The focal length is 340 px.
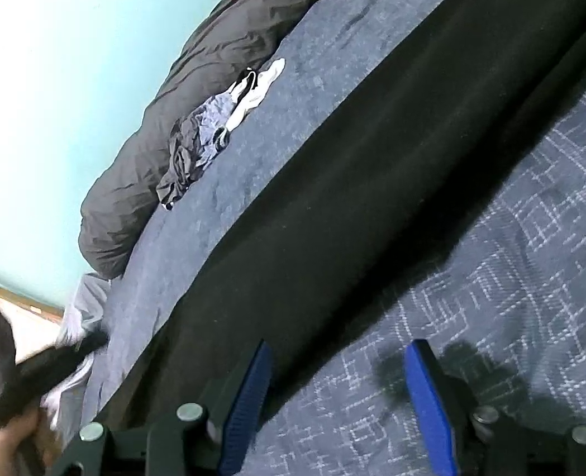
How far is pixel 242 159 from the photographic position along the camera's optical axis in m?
0.460

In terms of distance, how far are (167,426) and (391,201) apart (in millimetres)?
123

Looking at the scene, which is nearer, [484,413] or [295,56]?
[484,413]

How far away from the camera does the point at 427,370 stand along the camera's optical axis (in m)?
0.093

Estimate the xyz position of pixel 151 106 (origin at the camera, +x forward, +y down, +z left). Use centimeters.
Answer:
(94.3, -40.0, 43.9)

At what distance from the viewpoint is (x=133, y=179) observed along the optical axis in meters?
0.918

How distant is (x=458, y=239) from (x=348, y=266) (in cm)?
5.2

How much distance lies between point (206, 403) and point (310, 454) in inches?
3.83

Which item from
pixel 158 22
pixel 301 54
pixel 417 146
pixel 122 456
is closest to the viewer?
pixel 122 456

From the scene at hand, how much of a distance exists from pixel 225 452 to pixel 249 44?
2.561 ft

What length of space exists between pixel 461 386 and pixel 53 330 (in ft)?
7.253

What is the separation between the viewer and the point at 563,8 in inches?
3.72

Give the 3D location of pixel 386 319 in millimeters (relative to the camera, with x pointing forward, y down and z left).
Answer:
(151, 37, -42)

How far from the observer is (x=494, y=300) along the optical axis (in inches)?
4.39

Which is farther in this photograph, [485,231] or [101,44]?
[101,44]

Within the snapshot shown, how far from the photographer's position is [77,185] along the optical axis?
48.85 inches

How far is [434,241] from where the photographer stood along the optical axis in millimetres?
147

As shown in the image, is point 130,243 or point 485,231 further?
point 130,243

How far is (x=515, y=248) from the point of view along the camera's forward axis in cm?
11.1

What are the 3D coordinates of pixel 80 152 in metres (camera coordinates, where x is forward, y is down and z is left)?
(1.148, -0.343, 0.842)

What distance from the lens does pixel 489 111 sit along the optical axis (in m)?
0.123

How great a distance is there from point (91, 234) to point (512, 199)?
1178 mm

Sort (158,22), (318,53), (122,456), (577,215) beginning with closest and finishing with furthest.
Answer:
(122,456), (577,215), (318,53), (158,22)
